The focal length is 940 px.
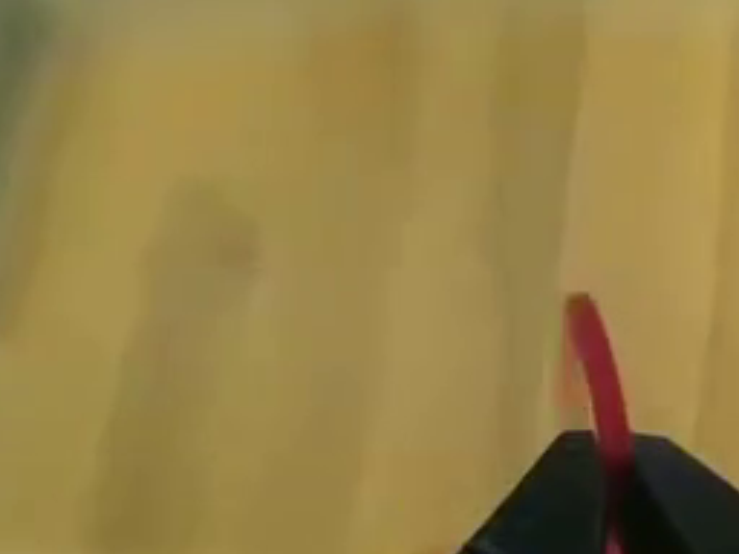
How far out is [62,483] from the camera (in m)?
0.292

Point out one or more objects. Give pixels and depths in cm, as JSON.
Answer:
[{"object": "bin", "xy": [200, 240], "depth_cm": 30.9}]

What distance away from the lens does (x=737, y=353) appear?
0.813 feet

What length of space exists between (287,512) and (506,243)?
100 millimetres

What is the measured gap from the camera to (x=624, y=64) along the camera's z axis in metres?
0.290

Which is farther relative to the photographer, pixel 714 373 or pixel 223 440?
pixel 223 440

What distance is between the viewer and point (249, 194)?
0.311 metres

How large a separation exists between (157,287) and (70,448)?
0.178ft

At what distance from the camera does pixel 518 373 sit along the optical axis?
0.866ft

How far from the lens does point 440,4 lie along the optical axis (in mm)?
316

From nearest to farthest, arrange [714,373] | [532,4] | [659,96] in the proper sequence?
[714,373]
[659,96]
[532,4]

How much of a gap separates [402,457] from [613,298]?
0.246ft

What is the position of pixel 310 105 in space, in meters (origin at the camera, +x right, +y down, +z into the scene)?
(-0.018, -0.055, 0.317)

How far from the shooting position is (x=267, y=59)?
1.077ft

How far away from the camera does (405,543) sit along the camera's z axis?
0.256 meters

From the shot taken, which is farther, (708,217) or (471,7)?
(471,7)

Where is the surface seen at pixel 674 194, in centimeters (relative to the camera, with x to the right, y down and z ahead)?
(9.0, -2.5, 27.0)

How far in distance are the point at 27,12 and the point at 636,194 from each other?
0.682 feet
